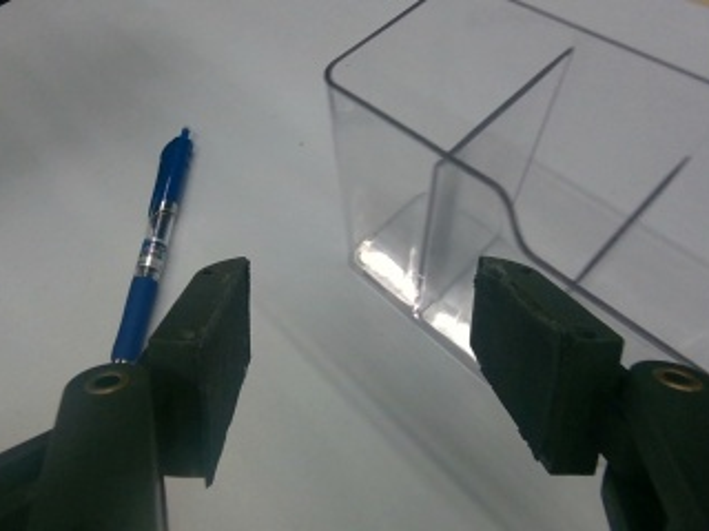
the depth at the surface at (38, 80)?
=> 29.7 centimeters.
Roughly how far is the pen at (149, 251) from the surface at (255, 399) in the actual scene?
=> 8.6 centimeters.
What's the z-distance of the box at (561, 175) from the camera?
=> 23.7 centimeters.
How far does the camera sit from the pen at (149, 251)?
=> 21.6 centimeters.
